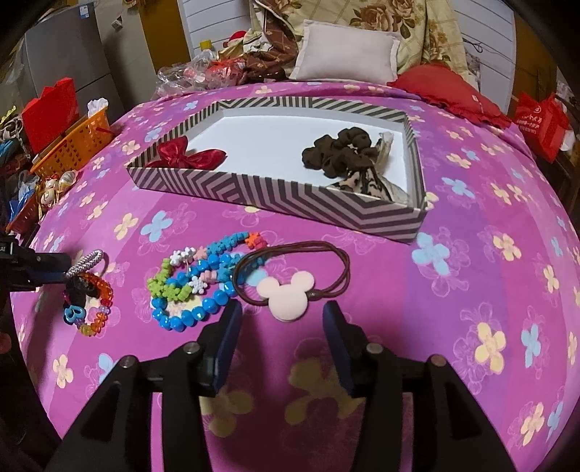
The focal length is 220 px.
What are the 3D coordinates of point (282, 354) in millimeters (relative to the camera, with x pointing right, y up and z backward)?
(1, -61, -118)

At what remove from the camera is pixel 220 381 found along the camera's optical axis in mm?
70

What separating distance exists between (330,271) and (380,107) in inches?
10.40

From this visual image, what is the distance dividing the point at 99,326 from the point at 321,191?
0.21 meters

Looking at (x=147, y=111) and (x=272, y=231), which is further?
(x=147, y=111)

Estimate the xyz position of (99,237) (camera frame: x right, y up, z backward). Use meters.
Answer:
(-0.222, 0.014, -0.206)

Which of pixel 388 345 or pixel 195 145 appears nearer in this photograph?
pixel 388 345

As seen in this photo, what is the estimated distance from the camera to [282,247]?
0.16 meters

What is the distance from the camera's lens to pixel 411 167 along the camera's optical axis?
18.0cm

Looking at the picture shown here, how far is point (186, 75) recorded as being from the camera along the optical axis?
0.73 metres

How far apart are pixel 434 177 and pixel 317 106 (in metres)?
0.20

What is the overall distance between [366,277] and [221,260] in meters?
0.10

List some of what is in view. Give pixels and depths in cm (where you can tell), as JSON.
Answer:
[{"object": "pink mouse-head hair tie", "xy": [285, 292]}, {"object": "orange basket", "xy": [73, 143]}, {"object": "striped box", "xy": [276, 194], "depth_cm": 16.7}, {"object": "brown scrunchie", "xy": [341, 153], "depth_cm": 18.1}, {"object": "red bag", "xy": [540, 123]}, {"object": "red bow", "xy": [206, 159], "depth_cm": 23.9}]

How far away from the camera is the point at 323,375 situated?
0.11 meters

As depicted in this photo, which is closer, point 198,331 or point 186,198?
point 198,331

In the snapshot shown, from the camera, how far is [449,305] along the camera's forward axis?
117 millimetres

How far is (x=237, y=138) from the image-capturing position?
28.7 centimetres

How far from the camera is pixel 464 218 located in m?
0.16
